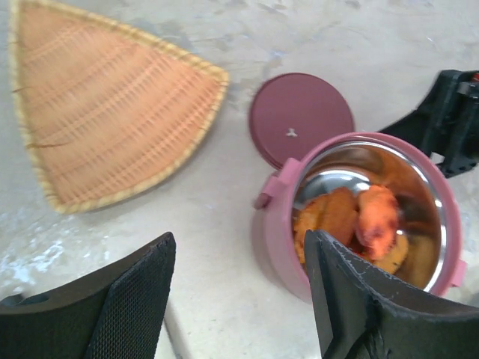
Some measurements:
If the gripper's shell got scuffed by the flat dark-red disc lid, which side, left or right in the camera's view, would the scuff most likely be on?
Right
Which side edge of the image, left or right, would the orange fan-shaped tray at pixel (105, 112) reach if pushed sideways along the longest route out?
Right
